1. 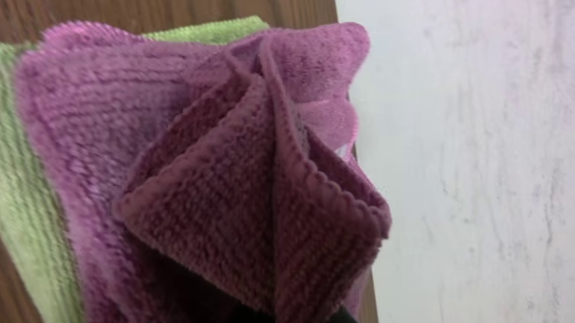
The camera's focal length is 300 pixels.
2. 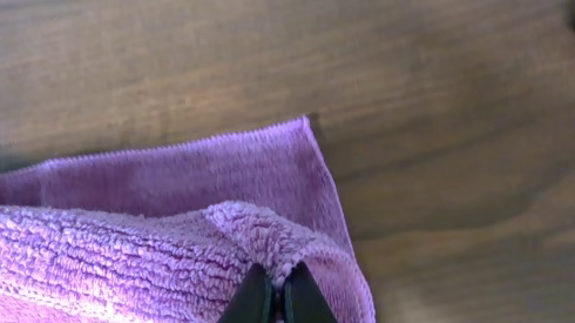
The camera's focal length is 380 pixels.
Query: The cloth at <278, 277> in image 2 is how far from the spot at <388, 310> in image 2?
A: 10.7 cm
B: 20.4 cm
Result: A
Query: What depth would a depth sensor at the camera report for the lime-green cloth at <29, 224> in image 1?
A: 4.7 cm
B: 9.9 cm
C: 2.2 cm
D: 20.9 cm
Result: B
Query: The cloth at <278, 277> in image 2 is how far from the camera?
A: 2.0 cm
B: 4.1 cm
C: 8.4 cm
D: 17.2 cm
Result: C
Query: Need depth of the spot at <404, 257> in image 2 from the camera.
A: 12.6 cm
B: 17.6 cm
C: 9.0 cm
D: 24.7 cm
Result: B
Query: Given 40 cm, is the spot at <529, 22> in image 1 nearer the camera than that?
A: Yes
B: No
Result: A
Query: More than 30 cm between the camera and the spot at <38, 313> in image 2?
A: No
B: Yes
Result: A
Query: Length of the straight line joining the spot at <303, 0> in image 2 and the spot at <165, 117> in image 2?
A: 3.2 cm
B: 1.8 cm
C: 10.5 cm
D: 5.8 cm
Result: C
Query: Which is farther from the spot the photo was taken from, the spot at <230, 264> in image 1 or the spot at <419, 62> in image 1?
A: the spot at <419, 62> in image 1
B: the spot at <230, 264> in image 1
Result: A
